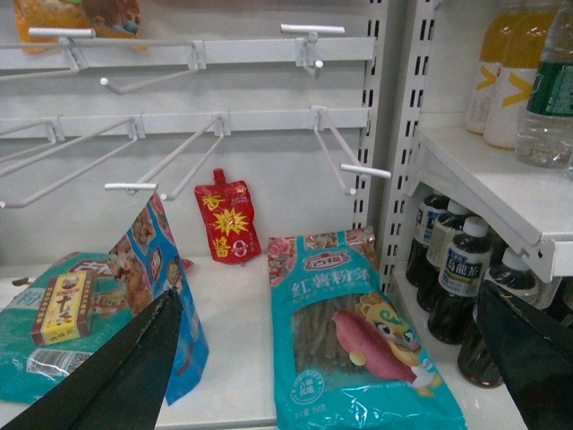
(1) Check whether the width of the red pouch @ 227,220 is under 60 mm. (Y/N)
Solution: N.
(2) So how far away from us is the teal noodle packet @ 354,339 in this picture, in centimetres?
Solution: 44.5 cm.
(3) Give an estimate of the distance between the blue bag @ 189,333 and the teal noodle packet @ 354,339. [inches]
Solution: 8.1 in.
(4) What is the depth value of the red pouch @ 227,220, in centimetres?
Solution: 64.3 cm.
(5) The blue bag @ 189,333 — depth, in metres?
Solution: 0.442 m.
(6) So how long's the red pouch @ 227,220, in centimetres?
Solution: 17.7 cm.
